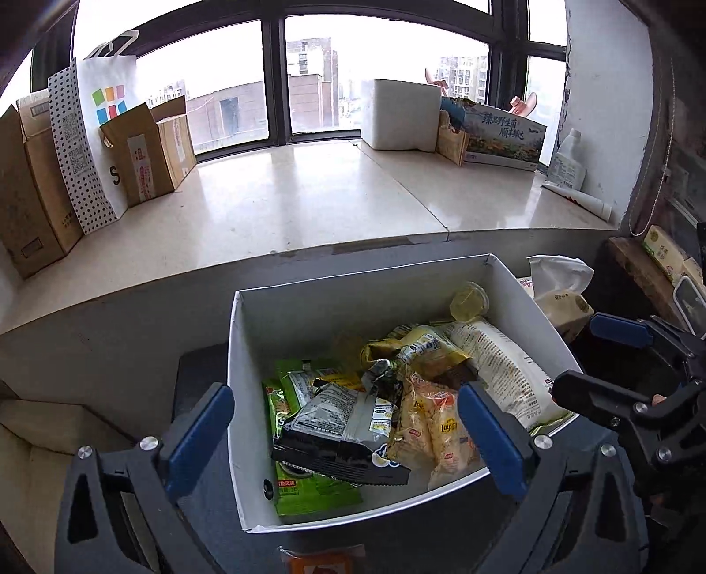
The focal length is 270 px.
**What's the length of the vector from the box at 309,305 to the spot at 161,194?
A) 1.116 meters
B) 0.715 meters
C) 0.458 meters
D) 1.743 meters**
C) 0.458 meters

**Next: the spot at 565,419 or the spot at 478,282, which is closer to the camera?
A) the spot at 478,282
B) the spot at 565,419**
B) the spot at 565,419

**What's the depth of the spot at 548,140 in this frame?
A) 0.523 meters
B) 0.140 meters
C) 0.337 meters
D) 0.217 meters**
A) 0.523 meters

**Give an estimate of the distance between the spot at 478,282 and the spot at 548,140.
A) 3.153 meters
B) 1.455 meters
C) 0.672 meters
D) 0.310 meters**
C) 0.672 meters

